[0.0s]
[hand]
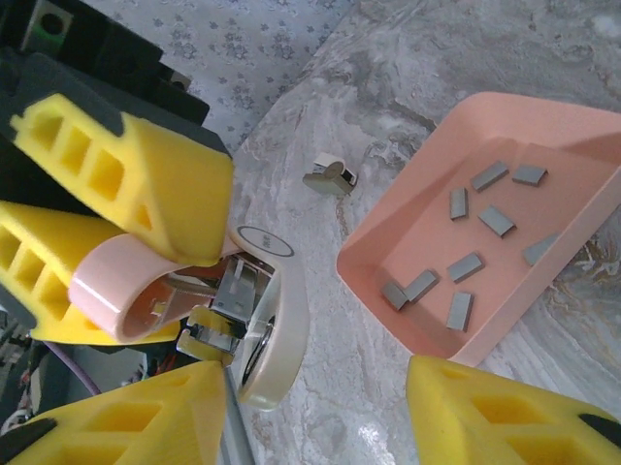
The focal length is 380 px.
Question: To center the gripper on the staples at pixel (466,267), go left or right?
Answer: Compared with the jaws, the staples at pixel (466,267) is off to the right.

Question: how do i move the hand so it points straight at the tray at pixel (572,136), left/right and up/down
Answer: Pointing the fingers straight at the tray at pixel (572,136) calls for a shift of 0.173 meters to the right and 0.024 meters up.

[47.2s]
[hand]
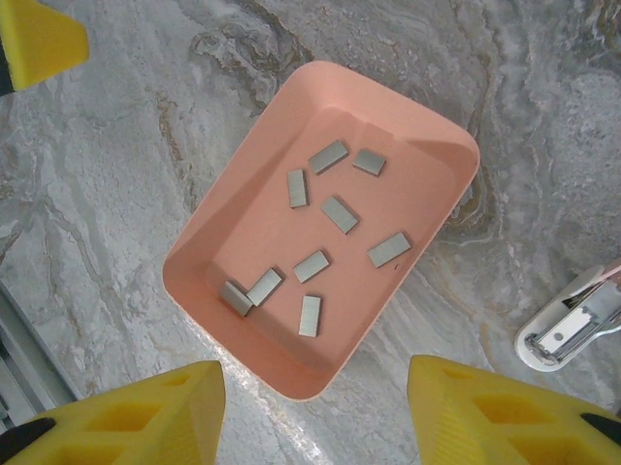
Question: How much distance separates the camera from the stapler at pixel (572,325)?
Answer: The stapler at pixel (572,325) has a depth from the camera of 0.203 meters.

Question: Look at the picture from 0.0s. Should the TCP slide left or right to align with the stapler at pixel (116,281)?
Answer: In the photo, the stapler at pixel (116,281) is found to the left of the gripper.

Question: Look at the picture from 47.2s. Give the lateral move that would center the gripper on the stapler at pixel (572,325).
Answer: The lateral shift required before the jaws line up with the stapler at pixel (572,325) is 0.140 meters to the right.

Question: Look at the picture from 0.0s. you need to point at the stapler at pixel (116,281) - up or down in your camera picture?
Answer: In the gripper's camera frame, the direction toward the stapler at pixel (116,281) is up.

